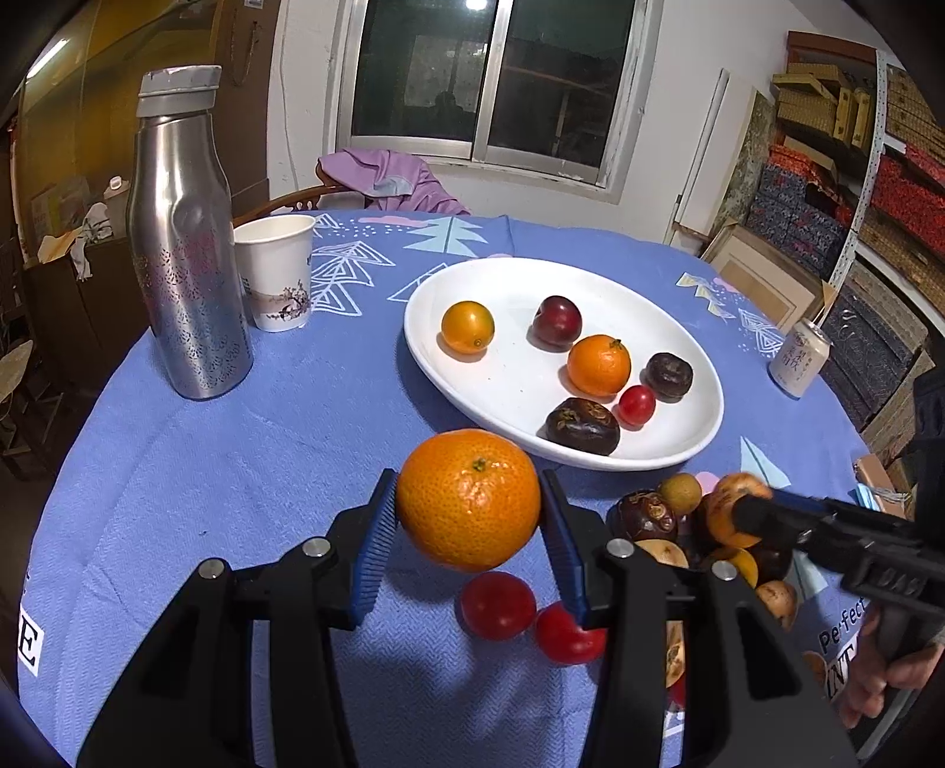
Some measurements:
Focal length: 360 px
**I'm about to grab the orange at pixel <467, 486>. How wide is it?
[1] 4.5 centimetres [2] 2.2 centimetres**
1

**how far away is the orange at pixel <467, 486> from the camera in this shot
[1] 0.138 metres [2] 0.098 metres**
2

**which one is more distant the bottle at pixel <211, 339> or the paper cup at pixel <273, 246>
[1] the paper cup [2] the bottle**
1

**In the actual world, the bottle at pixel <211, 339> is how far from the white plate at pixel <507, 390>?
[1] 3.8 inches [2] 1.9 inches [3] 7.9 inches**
3

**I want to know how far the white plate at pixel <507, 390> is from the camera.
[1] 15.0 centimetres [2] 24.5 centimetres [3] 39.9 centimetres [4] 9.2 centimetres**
2

